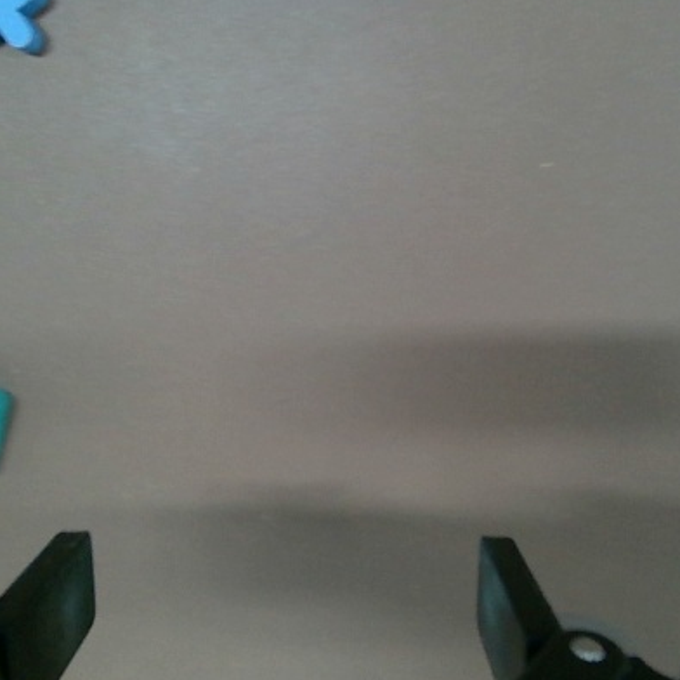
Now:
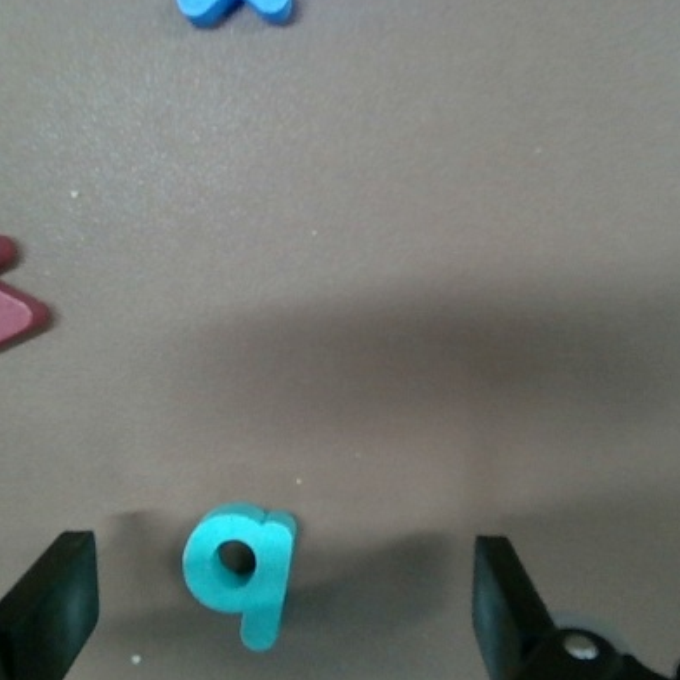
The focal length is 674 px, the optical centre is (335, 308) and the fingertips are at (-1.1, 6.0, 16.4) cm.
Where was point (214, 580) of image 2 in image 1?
out of view
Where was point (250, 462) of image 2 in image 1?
out of view
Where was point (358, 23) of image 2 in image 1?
[89, 60]
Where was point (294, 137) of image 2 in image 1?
[35, 133]
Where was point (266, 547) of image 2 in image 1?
out of view
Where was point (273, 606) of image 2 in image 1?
out of view
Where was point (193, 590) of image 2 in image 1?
out of view
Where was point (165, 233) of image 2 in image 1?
out of view
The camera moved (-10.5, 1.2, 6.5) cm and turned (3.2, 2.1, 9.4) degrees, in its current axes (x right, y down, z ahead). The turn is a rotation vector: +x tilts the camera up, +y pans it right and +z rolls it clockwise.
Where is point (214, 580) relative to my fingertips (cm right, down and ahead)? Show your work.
Same point in image 1: out of view, so can't triangulate
Depth ≈ 15.5 cm
Right of the camera = (x − centre x) × depth ÷ focal length = (214 − 335) × 15.5 ÷ 674 = -2.8 cm
Down from the camera = (y − centre y) × depth ÷ focal length = (580 − 308) × 15.5 ÷ 674 = 6.3 cm
From the fingertips = (right, down, depth) − fingertips = (-2.8, 6.3, 15.5) − (-1.1, 6.0, 16.4) = (-1.7, 0.3, -0.9) cm
Between the fingers? yes
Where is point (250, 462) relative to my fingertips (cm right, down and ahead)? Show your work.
Same point in image 1: out of view, so can't triangulate
Depth ≈ 16.1 cm
Right of the camera = (x − centre x) × depth ÷ focal length = (250 − 335) × 16.1 ÷ 674 = -2.0 cm
Down from the camera = (y − centre y) × depth ÷ focal length = (462 − 308) × 16.1 ÷ 674 = 3.7 cm
From the fingertips = (right, down, depth) − fingertips = (-2.0, 3.7, 16.1) − (-1.1, 6.0, 16.4) = (-0.9, -2.3, -0.3) cm
Between the fingers? no
